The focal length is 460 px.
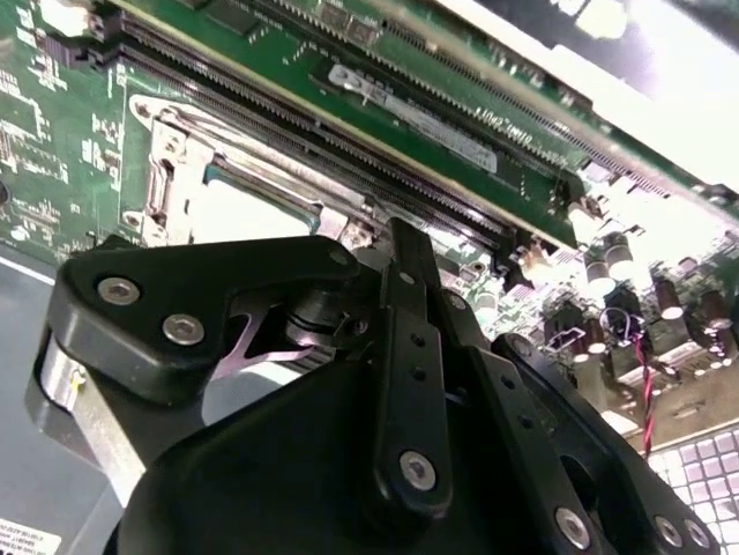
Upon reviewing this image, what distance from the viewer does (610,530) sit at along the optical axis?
84mm

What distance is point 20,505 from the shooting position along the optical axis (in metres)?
0.172

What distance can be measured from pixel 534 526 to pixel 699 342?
0.414 feet

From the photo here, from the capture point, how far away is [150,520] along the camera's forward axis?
5.0 centimetres

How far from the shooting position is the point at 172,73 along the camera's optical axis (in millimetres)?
133

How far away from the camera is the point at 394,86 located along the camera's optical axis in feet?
0.401

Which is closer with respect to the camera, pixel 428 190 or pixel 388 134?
pixel 388 134

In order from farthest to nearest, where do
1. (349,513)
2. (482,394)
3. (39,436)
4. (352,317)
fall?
1. (39,436)
2. (352,317)
3. (482,394)
4. (349,513)

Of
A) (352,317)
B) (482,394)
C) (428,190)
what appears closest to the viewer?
(482,394)

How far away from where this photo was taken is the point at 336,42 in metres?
0.120

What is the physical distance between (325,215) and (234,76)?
52mm

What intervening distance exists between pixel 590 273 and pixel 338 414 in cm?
11.6

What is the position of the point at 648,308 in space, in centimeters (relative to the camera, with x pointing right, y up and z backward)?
(10.1, -1.2, -16.4)

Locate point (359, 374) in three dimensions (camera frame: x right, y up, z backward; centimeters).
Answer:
(-0.2, -1.9, -8.5)

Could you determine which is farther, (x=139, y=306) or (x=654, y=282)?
(x=654, y=282)

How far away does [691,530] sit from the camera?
8.1cm

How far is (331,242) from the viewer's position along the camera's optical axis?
0.115 m

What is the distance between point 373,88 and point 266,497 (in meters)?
0.095

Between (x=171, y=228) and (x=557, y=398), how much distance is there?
0.149m

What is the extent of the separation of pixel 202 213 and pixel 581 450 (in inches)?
5.58

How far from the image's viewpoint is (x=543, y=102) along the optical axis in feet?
0.173

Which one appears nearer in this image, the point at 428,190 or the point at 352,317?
the point at 352,317

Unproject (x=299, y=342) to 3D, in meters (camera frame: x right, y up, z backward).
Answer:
(-0.016, -0.016, -0.109)
